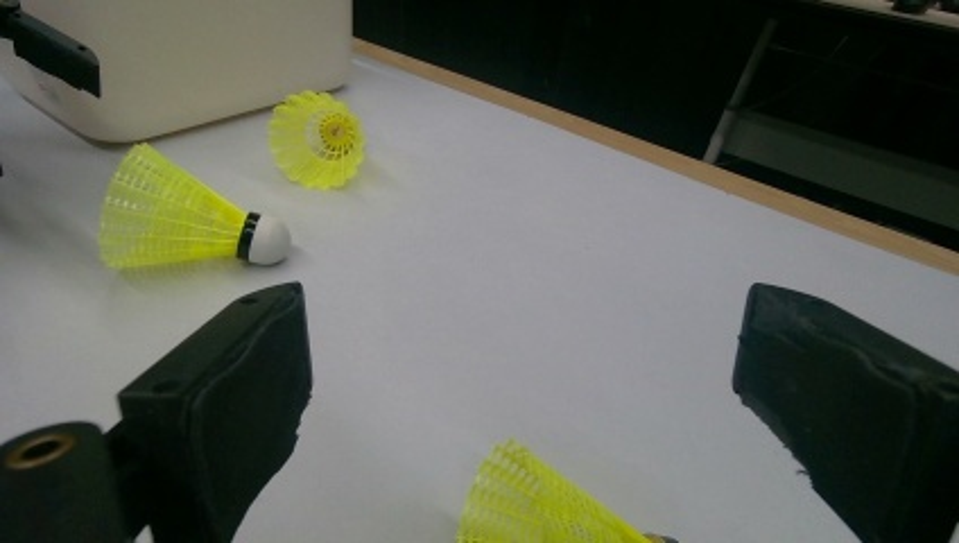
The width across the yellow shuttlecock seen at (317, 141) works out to 6 centimetres.
